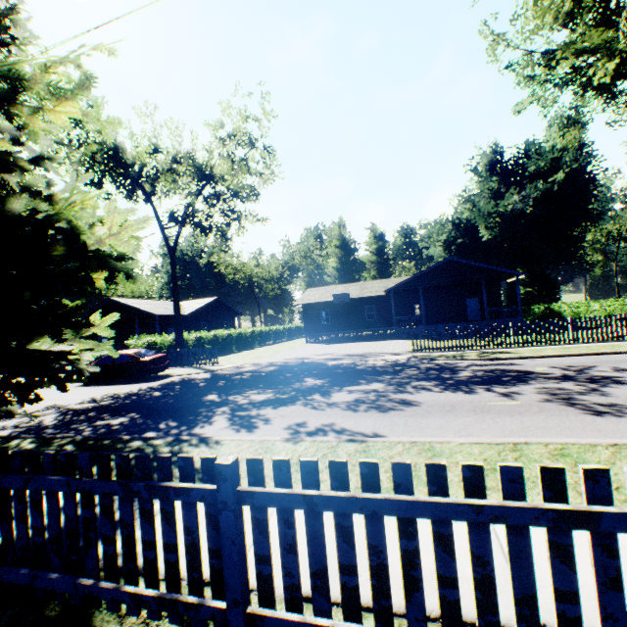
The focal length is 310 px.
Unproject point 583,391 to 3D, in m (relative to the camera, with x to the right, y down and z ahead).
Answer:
(6.32, 1.82, 7.34)

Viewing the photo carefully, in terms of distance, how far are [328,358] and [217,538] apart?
16975 millimetres

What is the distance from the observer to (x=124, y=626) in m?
2.40

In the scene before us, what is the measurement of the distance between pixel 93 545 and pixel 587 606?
3.64 meters

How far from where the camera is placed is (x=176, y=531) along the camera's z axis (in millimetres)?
2330

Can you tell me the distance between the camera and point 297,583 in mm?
2055

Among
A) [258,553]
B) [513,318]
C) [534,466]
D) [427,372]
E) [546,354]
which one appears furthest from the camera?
[513,318]

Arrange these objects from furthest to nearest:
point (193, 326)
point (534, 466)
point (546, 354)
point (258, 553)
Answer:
point (193, 326)
point (546, 354)
point (534, 466)
point (258, 553)

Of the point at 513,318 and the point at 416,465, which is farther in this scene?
the point at 513,318

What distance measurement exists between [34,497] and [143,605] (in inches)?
52.4

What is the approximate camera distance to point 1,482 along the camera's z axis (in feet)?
9.03

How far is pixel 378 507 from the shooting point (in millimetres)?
1875

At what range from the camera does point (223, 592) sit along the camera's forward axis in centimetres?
220

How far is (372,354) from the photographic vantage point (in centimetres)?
1895

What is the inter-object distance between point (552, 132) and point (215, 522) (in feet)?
150

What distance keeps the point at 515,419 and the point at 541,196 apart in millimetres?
37823

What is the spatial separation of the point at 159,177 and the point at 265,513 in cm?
2853

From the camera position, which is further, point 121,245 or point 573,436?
point 573,436

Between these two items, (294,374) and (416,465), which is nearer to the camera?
(416,465)

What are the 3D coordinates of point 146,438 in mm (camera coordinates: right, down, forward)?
(-3507, 2623, 6582)

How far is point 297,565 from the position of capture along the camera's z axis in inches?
80.9

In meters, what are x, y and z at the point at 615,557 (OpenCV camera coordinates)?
(1.54, 1.24, 1.59)

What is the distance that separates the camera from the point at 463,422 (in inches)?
239
